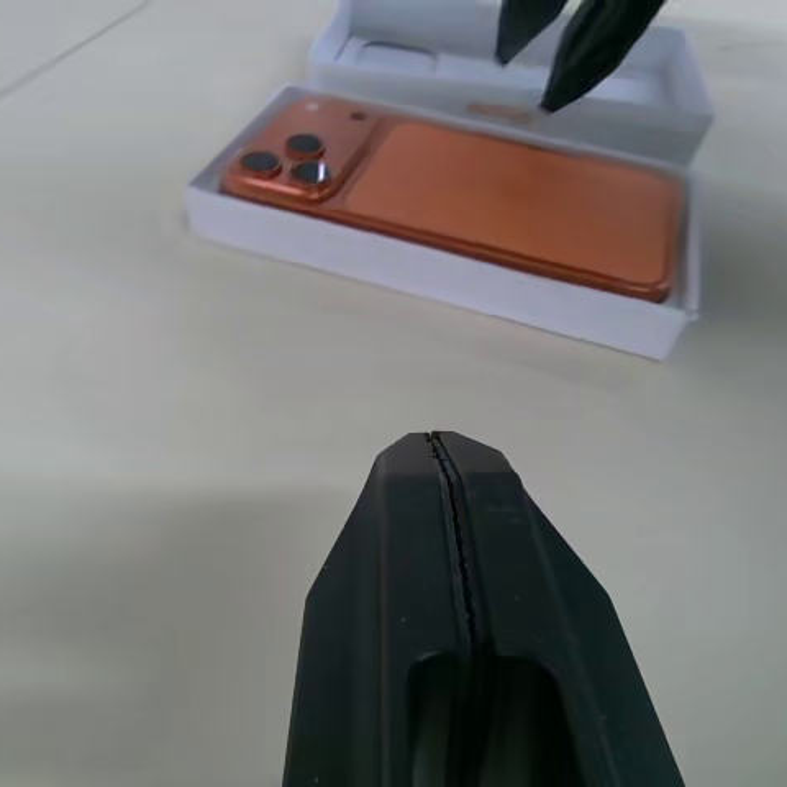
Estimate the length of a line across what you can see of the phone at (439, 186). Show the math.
Real span ≈ 15.7 cm
Endpoints: (250, 143), (677, 240)
Span in the image = √((677 - 250)² + (240 - 143)²) = 438 px
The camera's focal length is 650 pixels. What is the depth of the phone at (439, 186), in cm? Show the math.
Depth = focal length · real span / span in the image = 650 · 15.7 / 438 = 23.3 cm
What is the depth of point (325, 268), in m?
0.231
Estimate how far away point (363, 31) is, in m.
0.358
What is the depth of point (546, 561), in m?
0.067
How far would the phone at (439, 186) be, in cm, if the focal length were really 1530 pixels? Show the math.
Depth = focal length · real span / span in the image = 1530 · 15.7 / 438 = 54.8 cm
